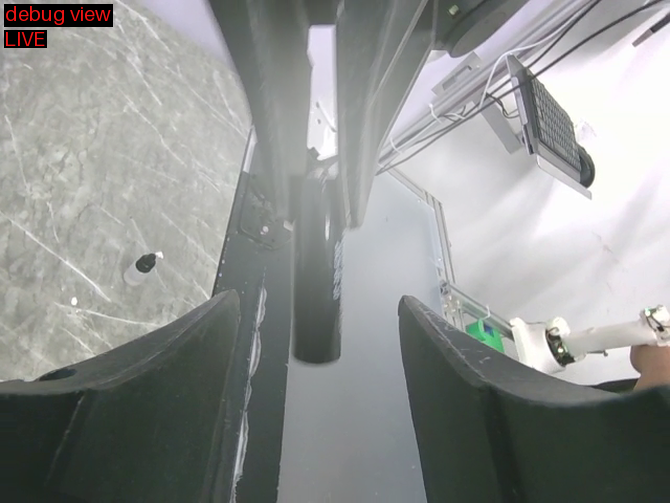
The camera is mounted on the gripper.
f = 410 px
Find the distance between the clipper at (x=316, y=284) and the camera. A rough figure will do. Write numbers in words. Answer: thirteen centimetres
